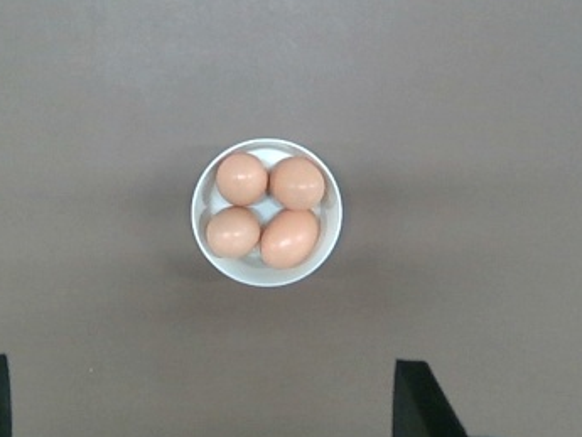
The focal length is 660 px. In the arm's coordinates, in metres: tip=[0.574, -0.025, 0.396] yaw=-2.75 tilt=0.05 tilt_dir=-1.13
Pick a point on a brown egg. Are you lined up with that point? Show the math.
Brown egg: at (289, 238)
Where the gripper would land: (233, 184)
Offset right in the image ≈ 0.044 m
Offset up in the image ≈ -0.044 m
Image right, in the arm's axes = (cos(yaw), sin(yaw)) = (cos(-2.75), sin(-2.75)) = (-0.924, -0.382)
Image up, in the arm's axes = (-sin(yaw), cos(yaw)) = (0.382, -0.924)
Move = offset right × image right + offset up × image up = 0.044 × (-0.924, -0.382) + (-0.044) × (0.382, -0.924) = (-0.057, 0.024) m
Goal = tip + move = (0.574, -0.025) + (-0.057, 0.024) = (0.517, -0.001) m
Distance to move = √((-0.057)² + 0.024²) = 0.062 m
Lined up (within 0.02 m)? 0.062 ≥ 0.02, so no
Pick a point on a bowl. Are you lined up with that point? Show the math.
Bowl: at (248, 269)
Where the gripper would land: (233, 184)
Offset right in the image ≈ 0.011 m
Offset up in the image ≈ -0.072 m
Image right, in the arm's axes = (cos(yaw), sin(yaw)) = (cos(-2.75), sin(-2.75)) = (-0.924, -0.382)
Image up, in the arm's axes = (-sin(yaw), cos(yaw)) = (0.382, -0.924)
Move = offset right × image right + offset up × image up = 0.011 × (-0.924, -0.382) + (-0.072) × (0.382, -0.924) = (-0.038, 0.062) m
Goal = tip + move = (0.574, -0.025) + (-0.038, 0.062) = (0.536, 0.037) m
Distance to move = √((-0.038)² + 0.062²) = 0.073 m
Lined up (within 0.02 m)? 0.073 ≥ 0.02, so no
